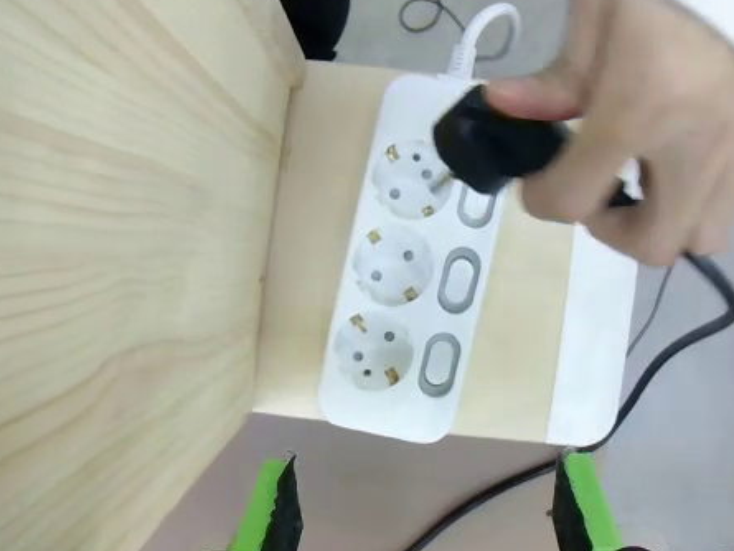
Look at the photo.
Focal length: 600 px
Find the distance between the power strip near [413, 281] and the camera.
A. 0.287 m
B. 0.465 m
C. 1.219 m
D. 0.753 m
A
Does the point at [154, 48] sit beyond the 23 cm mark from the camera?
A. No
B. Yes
A
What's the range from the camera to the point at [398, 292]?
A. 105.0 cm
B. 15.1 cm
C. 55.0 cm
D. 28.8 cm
D
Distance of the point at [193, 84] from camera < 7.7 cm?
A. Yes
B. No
B
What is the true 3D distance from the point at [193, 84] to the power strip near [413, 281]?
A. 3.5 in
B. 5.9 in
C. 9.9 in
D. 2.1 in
B
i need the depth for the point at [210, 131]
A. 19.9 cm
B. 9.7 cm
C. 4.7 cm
A
